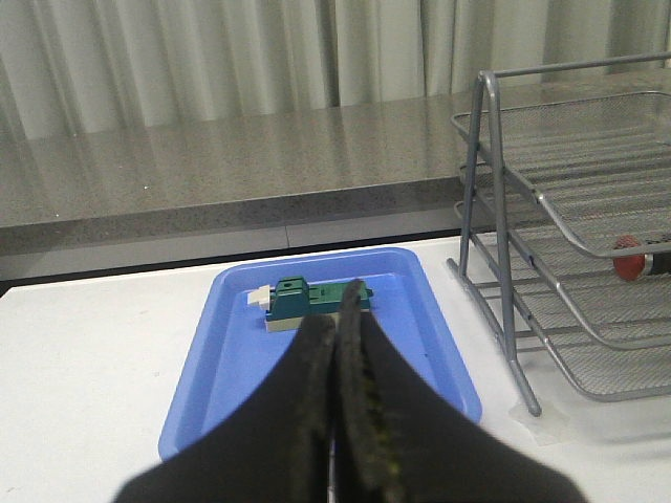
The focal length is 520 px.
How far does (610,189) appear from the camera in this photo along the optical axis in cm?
47.4

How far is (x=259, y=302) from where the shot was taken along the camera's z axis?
568 millimetres

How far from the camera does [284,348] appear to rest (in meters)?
0.549

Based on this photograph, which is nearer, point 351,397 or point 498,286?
point 351,397

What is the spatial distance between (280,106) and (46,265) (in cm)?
61.6

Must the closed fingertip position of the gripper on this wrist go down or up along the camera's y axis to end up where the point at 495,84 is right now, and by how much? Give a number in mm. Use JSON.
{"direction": "up", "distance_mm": 158}

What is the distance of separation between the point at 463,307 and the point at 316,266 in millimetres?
191

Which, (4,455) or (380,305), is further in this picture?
(380,305)

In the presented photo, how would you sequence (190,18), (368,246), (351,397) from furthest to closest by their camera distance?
(190,18)
(368,246)
(351,397)

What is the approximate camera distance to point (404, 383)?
0.081 meters

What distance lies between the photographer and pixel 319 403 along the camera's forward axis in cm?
7.7

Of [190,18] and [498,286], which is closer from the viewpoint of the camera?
[498,286]

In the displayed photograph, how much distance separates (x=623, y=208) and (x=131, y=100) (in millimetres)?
1074

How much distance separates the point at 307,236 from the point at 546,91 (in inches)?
27.10

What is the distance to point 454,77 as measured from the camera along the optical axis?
1.172m

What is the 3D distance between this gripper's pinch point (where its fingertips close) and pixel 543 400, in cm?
40.0

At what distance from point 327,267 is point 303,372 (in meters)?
0.581

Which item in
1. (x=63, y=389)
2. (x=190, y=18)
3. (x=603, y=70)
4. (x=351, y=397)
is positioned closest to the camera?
(x=351, y=397)

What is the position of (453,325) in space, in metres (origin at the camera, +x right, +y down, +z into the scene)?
(0.127, 0.103, 0.562)

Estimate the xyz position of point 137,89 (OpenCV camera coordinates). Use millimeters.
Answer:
(-444, -315, 1163)

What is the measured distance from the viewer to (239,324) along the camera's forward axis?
0.599 metres

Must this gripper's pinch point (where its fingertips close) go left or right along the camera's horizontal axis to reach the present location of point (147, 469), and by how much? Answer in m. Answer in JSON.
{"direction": "left", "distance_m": 0.156}

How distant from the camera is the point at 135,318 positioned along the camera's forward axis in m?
0.640

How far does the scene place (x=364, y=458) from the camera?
67 mm

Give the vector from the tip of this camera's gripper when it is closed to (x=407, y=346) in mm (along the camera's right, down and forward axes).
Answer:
(73, 86, 417)

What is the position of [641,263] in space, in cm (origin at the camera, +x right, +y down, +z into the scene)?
(23.8, 2.6, 40.8)

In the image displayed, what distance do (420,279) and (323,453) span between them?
537 millimetres
